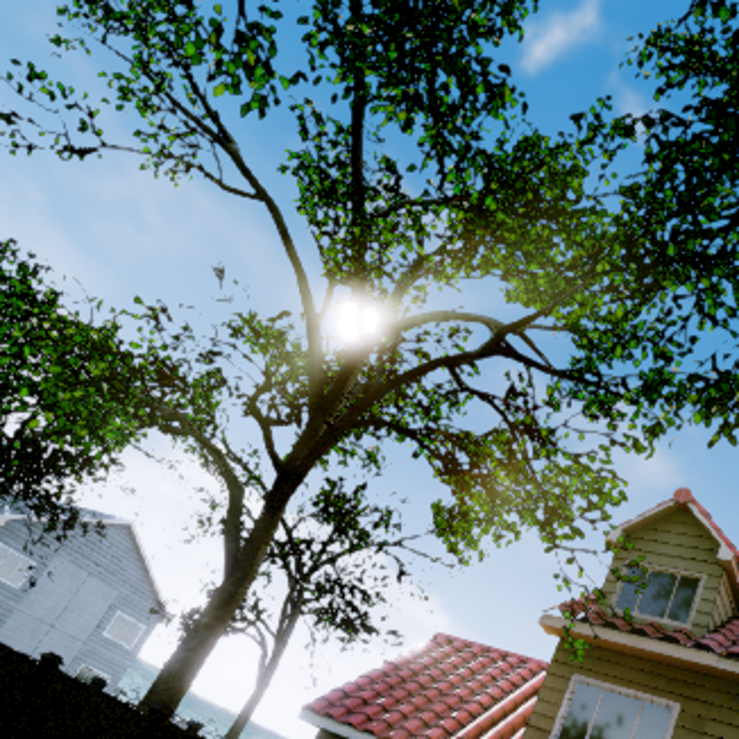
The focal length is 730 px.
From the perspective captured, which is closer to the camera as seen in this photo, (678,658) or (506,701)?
(678,658)

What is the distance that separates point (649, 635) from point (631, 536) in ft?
7.11

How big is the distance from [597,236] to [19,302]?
27.1 feet

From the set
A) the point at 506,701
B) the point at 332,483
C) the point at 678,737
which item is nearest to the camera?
the point at 678,737

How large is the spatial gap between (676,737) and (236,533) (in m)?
9.91

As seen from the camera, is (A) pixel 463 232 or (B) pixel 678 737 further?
(A) pixel 463 232

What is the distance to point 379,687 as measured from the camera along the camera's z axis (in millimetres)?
15508

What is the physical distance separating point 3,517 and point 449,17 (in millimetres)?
33213

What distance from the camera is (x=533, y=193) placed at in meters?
15.8

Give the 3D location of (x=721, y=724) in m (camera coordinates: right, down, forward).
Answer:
(5.58, 5.57, 10.00)

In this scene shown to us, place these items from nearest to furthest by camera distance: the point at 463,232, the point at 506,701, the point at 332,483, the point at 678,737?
the point at 678,737 → the point at 506,701 → the point at 463,232 → the point at 332,483

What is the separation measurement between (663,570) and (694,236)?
6350mm

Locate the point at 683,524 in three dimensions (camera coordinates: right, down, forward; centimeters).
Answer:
(604, 291, 1281)

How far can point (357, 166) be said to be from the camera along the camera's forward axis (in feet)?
55.1

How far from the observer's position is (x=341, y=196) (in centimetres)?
1509

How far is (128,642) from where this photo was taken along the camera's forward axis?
40.2m

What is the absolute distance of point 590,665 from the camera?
38.9 feet

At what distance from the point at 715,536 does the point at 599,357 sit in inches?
473

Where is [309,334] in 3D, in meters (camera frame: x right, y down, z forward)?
(-1.24, -0.74, 18.24)

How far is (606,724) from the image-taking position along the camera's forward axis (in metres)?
11.0

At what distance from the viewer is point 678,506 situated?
511 inches

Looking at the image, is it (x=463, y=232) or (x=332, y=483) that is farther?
(x=332, y=483)

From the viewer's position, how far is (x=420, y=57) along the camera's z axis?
1281 centimetres
